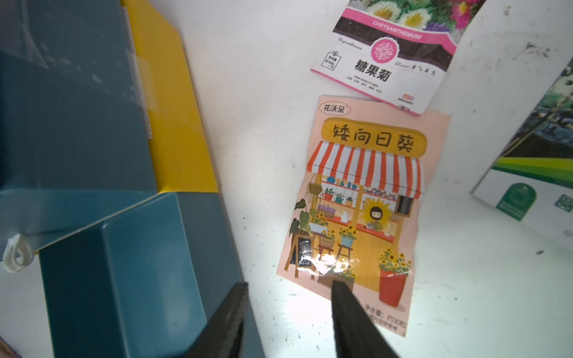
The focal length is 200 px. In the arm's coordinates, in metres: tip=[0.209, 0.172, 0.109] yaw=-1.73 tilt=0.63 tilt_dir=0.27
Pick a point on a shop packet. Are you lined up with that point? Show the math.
Shop packet: pixel (357, 217)
Going straight down, the gripper lands at: (318, 245)
Error right in the picture ≈ 0.035 m
Error up in the picture ≈ 0.025 m
Picture right, in the arm's axes = (cos(yaw), sin(yaw)) = (cos(-1.73), sin(-1.73)) = (-0.159, -0.987)
Picture up, in the arm's axes = (-sin(yaw), cos(yaw)) = (0.987, -0.159)
Move = error right × picture right + error up × picture up = 0.035 × (-0.159, -0.987) + 0.025 × (0.987, -0.159) = (0.019, -0.039) m
Target = tip + move = (0.209, 0.172) + (0.019, -0.039) = (0.228, 0.133) m
Distance to move = √(0.019² + (-0.039)²) = 0.043 m
Lined up (within 0.02 m)? 0.043 ≥ 0.02, so no
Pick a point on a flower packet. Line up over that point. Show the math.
Flower packet: pixel (384, 62)
Going straight down, the gripper lands at: (318, 245)
Error right in the picture ≈ 0.064 m
Error up in the picture ≈ 0.163 m
Picture right, in the arm's axes = (cos(yaw), sin(yaw)) = (cos(-1.73), sin(-1.73)) = (-0.159, -0.987)
Picture up, in the arm's axes = (-sin(yaw), cos(yaw)) = (0.987, -0.159)
Move = error right × picture right + error up × picture up = 0.064 × (-0.159, -0.987) + 0.163 × (0.987, -0.159) = (0.151, -0.089) m
Target = tip + move = (0.209, 0.172) + (0.151, -0.089) = (0.360, 0.083) m
Distance to move = √(0.151² + (-0.089)²) = 0.175 m
Lined up to begin with (within 0.02 m)? 0.175 ≥ 0.02, so no
